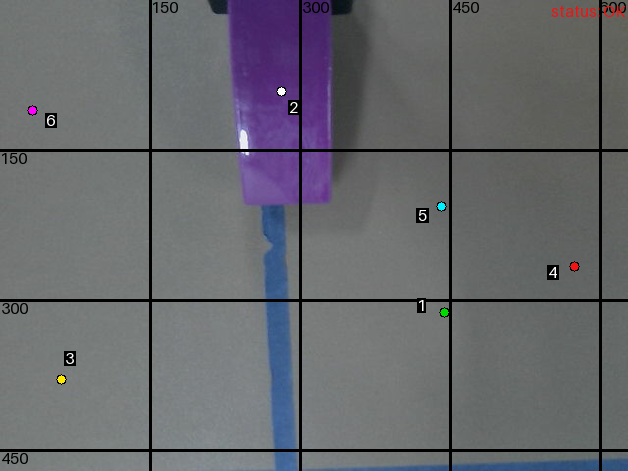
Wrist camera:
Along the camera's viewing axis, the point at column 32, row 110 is 8in out.
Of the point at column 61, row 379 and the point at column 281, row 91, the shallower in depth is the point at column 281, row 91.
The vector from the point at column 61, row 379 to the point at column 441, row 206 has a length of 7in.
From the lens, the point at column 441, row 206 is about 7in away.
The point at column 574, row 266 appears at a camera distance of 7in.
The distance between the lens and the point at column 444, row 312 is 8in.
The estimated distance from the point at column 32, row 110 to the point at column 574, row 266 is 9in.
